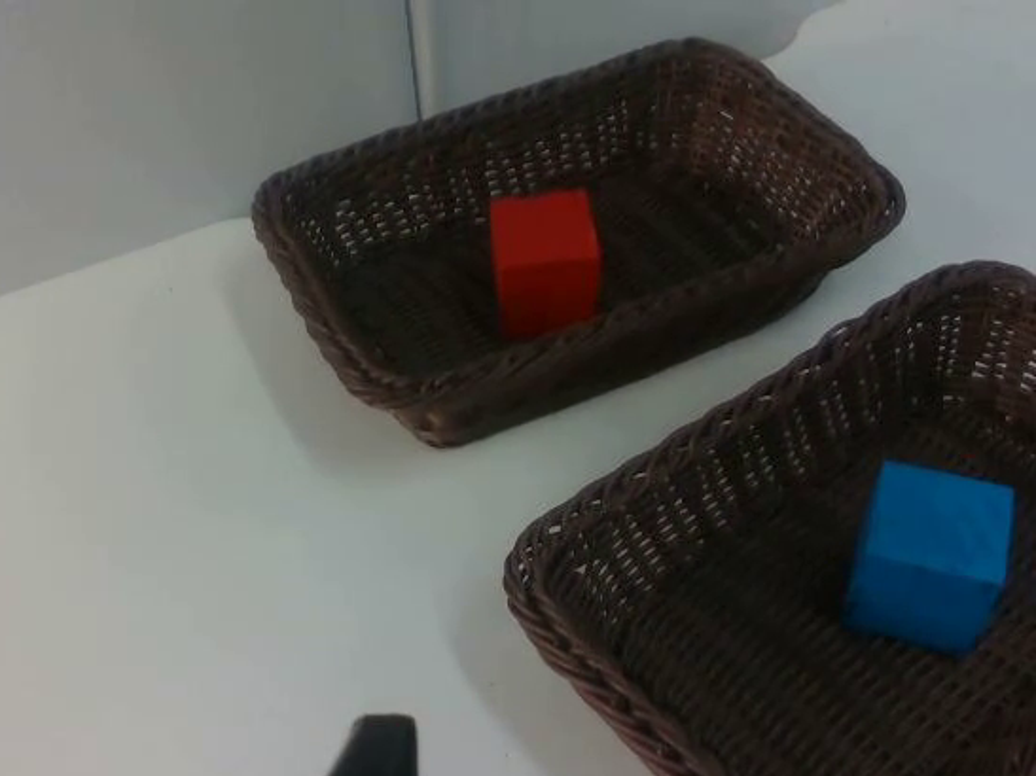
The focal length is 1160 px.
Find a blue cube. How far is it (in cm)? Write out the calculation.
Pixel: (932, 553)
Edge pixels: (913, 644), (951, 474)
Span in the image = sqrt((951 - 913)^2 + (644 - 474)^2) = 174 px
Real span ≈ 6.9 cm
Distance = focal length * real span / span in the image = 1160 * 6.9 / 174 = 46.0 cm
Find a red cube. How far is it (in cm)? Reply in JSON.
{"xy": [544, 258], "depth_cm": 55.8}
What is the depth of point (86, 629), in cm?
52.6
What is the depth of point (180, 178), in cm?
67.5
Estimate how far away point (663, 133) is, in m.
0.675
